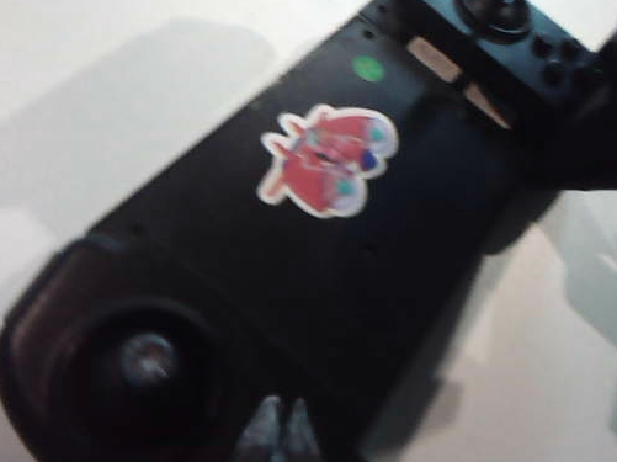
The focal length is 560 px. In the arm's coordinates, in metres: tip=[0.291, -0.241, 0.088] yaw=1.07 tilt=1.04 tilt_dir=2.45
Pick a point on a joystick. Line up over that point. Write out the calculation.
Joystick: pixel (144, 360)
Where the gripper would land: (225, 453)
Offset right in the image ≈ -0.024 m
Offset up in the image ≈ 0.012 m
Image right, in the arm's axes = (cos(yaw), sin(yaw)) = (cos(1.07), sin(1.07)) = (0.480, 0.877)
Image up, in the arm's axes = (-sin(yaw), cos(yaw)) = (-0.877, 0.480)
Move = offset right × image right + offset up × image up = -0.024 × (0.480, 0.877) + 0.012 × (-0.877, 0.480) = (-0.022, -0.015) m
New position = tip + move = (0.291, -0.241) + (-0.022, -0.015) = (0.269, -0.256) m
Length of the move = √((-0.022)² + (-0.015)²) = 0.027 m
Already lined up (within 0.02 m)? 0.027 ≥ 0.02, so no
